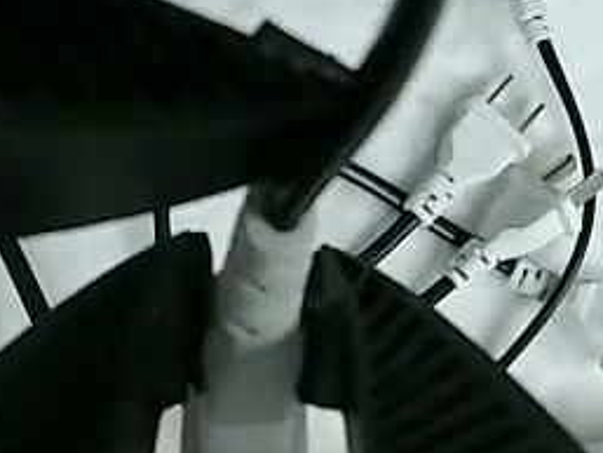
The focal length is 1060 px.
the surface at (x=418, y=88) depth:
0.309 m
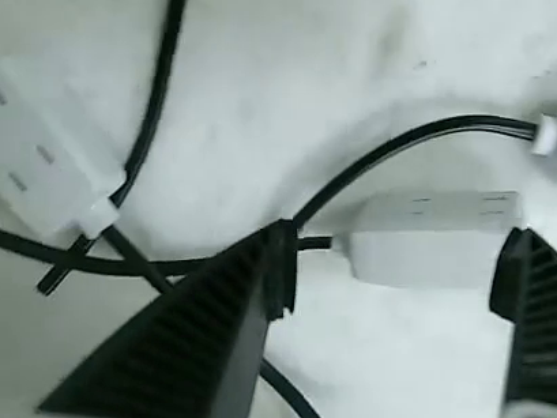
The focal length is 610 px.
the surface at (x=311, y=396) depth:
0.217 m
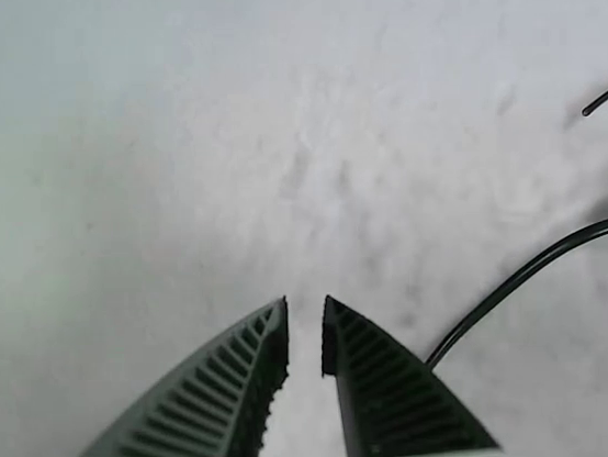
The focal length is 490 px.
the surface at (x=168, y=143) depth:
0.230 m
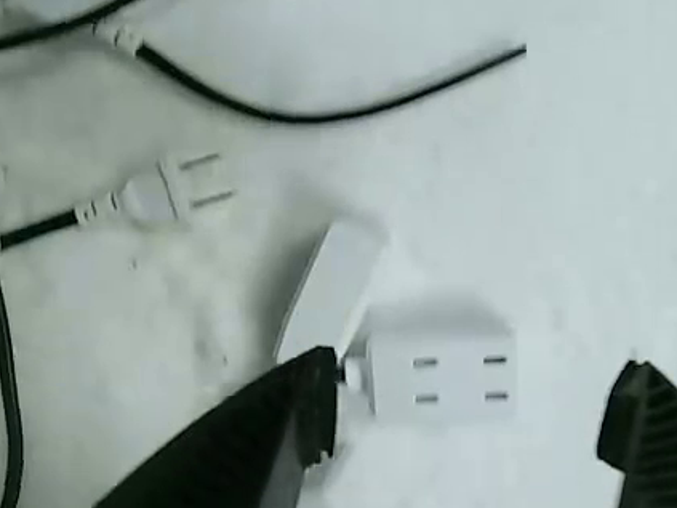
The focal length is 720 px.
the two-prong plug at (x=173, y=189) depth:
0.230 m
